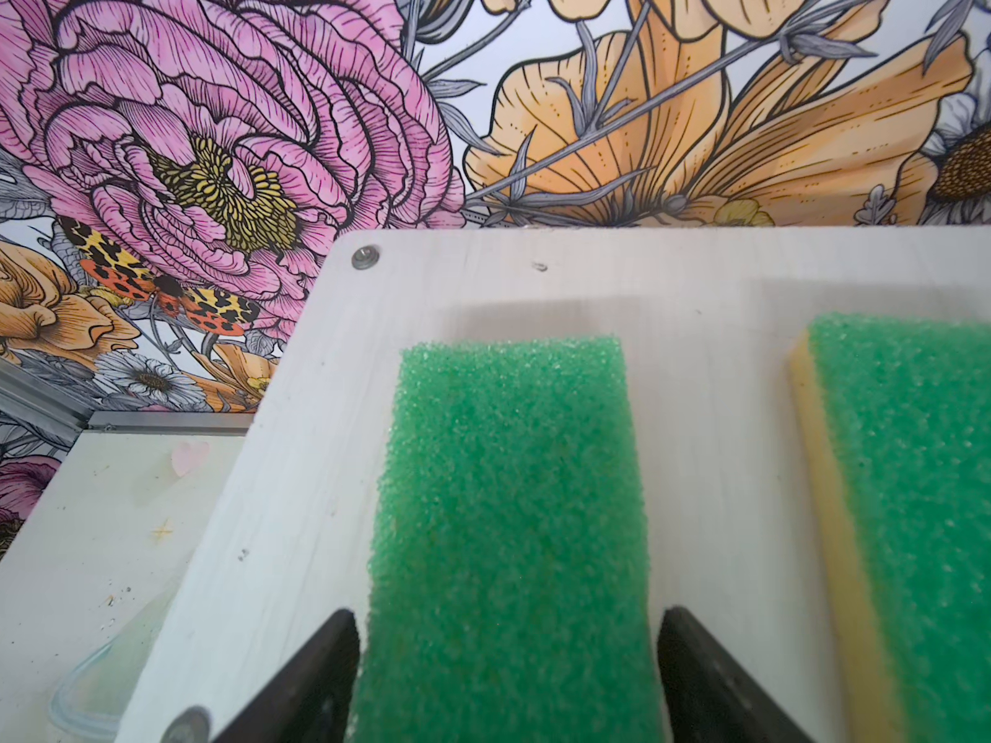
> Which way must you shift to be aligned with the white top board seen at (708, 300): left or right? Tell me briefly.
Pretty sure it's right.
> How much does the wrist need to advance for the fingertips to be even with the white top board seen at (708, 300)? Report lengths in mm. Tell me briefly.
90 mm ahead.
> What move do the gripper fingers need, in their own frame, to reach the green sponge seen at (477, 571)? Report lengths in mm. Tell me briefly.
Should be 6 mm left, 10 mm up and 7 mm forward.
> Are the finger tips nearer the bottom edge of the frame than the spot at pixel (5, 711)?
No.
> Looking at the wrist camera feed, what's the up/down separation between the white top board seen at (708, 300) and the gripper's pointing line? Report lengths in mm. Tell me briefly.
Approximately 47 mm up.
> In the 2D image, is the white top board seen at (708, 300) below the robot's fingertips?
No.
